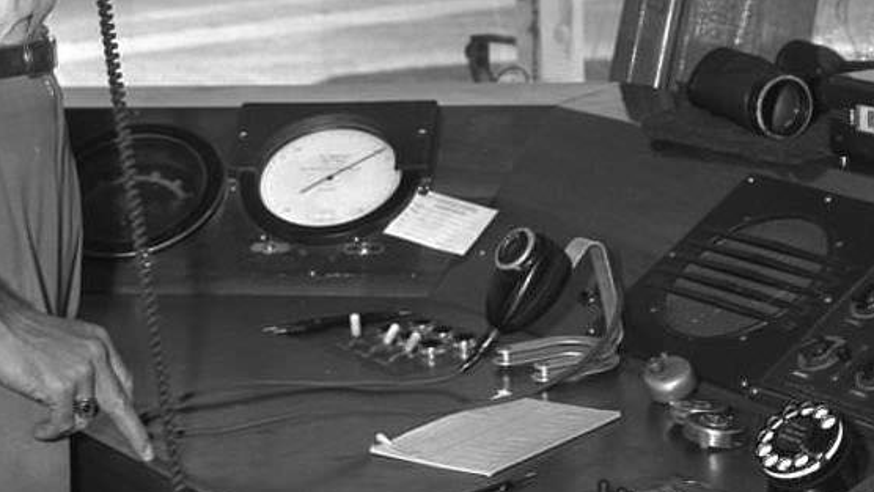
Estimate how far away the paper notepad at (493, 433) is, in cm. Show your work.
Edges: (369, 453), (618, 414)
Physical span ≈ 20.7 cm
Span in the image = √((618 − 369)² + (453 − 414)²) = 252 px
Focal length ≈ 2540 px
Distance from the camera = focal length × physical span / span in the image = 2540 × 20.7 / 252 = 208.6 cm
